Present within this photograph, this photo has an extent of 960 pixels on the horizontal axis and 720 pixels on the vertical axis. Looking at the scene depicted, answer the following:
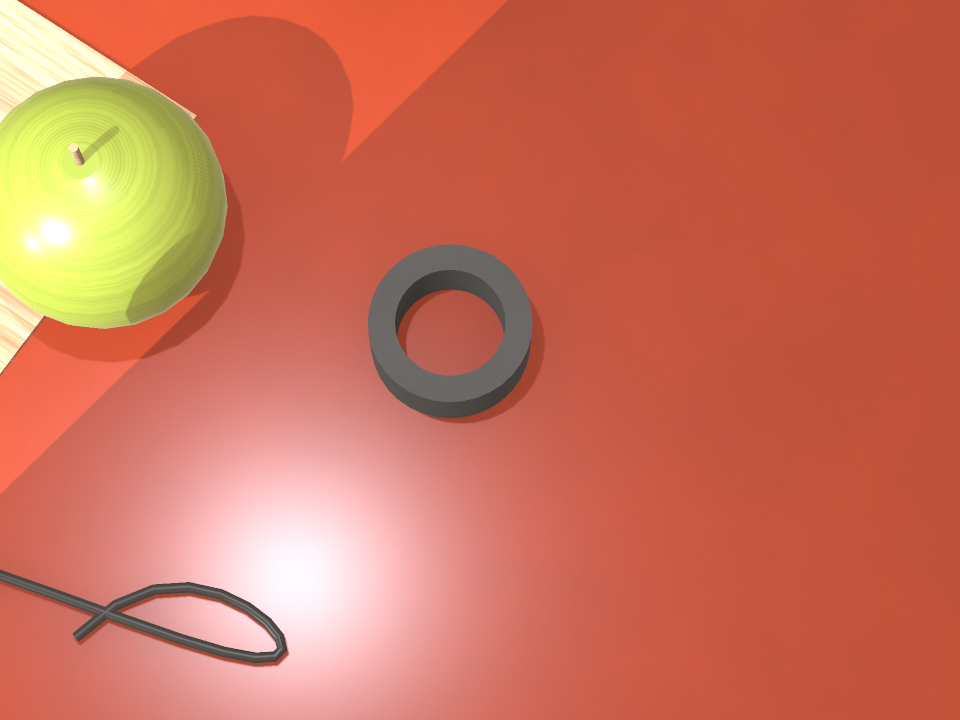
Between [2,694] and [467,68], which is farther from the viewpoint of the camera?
[467,68]

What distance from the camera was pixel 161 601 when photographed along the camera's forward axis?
1.979ft

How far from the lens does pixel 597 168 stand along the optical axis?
640 millimetres

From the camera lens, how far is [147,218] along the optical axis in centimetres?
57.0

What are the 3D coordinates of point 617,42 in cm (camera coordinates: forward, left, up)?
(65.1, -4.3, 9.9)

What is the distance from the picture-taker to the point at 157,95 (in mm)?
591

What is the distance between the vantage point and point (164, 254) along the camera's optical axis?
576 millimetres

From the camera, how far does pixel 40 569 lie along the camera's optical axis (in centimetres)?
60.5

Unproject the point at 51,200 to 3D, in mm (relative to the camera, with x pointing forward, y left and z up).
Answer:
(566, 116, 43)

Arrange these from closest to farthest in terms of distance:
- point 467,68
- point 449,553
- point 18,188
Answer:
point 18,188
point 449,553
point 467,68

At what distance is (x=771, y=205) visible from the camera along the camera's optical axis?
25.08 inches

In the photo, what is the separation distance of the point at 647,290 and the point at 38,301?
0.588 feet

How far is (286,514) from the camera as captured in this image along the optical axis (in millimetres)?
610

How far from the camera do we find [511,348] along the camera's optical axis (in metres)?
0.604

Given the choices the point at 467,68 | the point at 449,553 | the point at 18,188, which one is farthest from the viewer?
the point at 467,68

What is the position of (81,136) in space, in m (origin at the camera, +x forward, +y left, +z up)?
(0.570, 0.108, 0.061)

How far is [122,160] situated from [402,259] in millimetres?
89

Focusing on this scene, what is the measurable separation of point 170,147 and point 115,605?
0.132 metres

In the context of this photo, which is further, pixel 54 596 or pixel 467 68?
pixel 467 68

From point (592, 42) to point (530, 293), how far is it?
8.4 cm

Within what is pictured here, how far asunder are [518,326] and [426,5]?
0.378 feet

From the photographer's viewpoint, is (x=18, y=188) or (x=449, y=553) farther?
(x=449, y=553)

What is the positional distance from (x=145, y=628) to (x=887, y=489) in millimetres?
218
